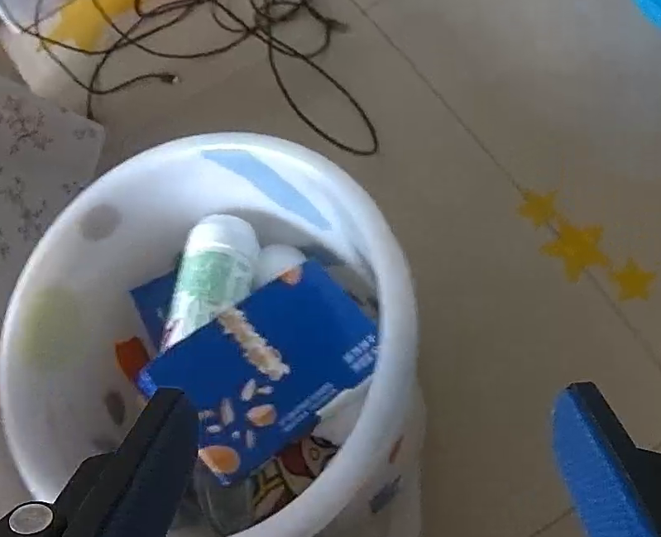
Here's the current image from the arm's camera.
Relative to the camera, is the spot at 594,104 nearer than the spot at 285,284? No.
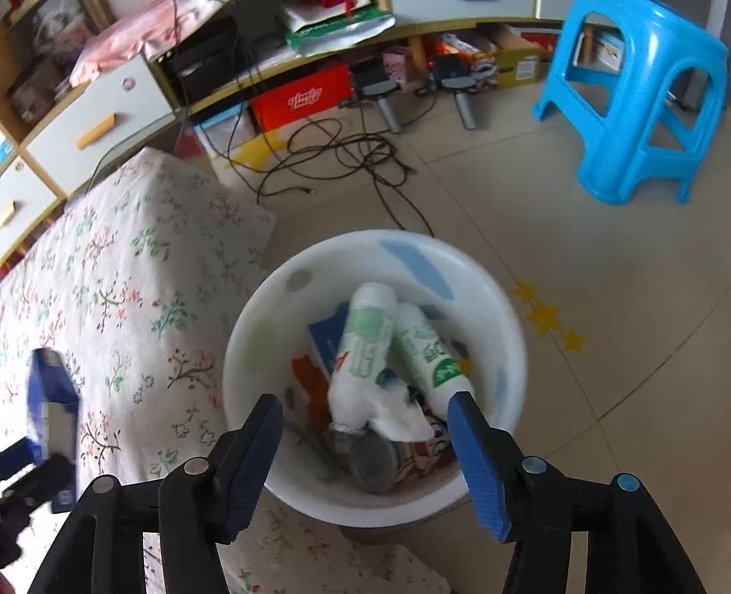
Relative to the camera, is the spot at 489,221 nearer than the spot at 395,355? No.
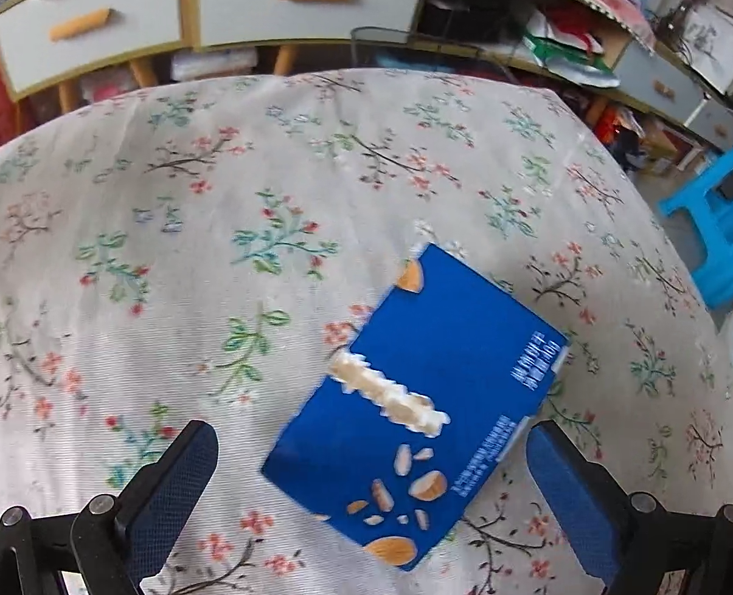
Relative to the camera, is the spot at 265,556 nearer than the spot at 679,400? Yes.
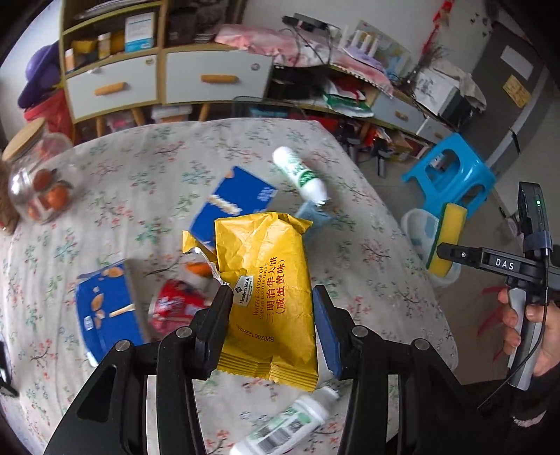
Relative to the camera, is the spot at 361,277 nearer than the spot at 371,107? Yes.
